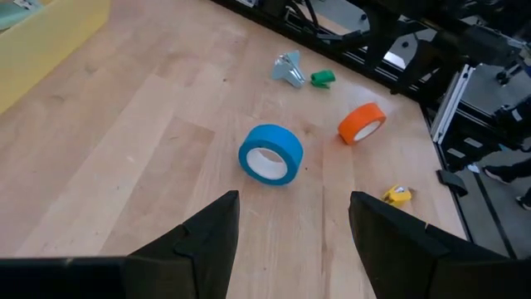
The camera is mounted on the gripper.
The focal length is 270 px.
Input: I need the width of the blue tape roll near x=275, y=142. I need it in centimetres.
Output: Approximately 5.6 cm
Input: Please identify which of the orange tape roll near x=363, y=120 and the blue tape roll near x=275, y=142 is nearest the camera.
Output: The blue tape roll
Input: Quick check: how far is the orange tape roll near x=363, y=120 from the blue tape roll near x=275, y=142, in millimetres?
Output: Approximately 157 mm
